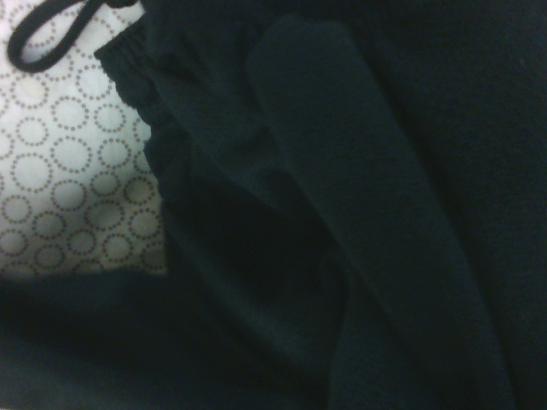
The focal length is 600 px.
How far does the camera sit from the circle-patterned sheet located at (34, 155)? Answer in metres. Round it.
0.25 m
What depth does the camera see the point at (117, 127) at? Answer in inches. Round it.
10 in
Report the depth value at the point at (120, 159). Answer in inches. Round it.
10 in
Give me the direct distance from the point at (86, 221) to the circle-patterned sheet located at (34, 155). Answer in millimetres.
36 mm
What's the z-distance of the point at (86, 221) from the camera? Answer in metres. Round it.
0.27 m
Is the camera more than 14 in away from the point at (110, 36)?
No
